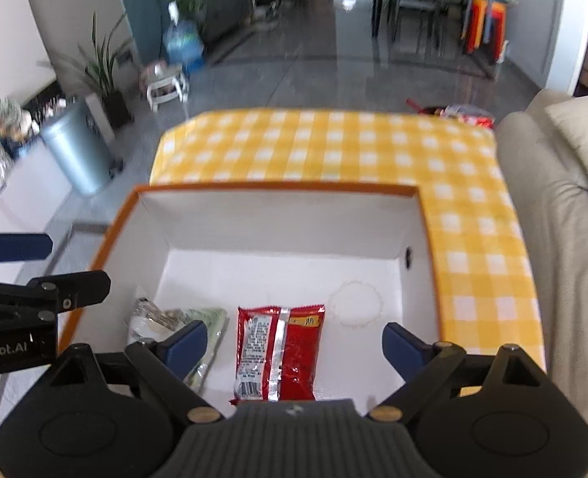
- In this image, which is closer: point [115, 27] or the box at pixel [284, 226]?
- The box at pixel [284, 226]
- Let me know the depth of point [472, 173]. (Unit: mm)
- About 429 millimetres
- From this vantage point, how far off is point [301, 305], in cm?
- About 32.1 centimetres
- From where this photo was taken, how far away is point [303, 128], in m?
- About 0.532 metres
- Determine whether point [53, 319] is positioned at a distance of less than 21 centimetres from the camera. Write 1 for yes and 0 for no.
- 1
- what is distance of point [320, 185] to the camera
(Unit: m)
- About 0.275 metres
